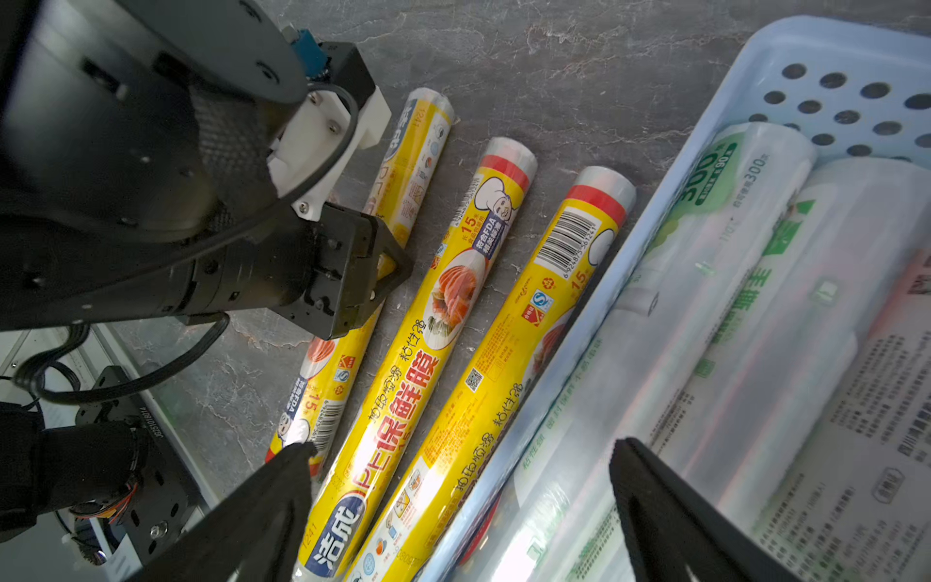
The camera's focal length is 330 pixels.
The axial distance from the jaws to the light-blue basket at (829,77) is 10.9 cm.
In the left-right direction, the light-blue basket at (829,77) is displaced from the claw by 16.7 cm right.
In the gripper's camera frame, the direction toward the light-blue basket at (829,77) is up.
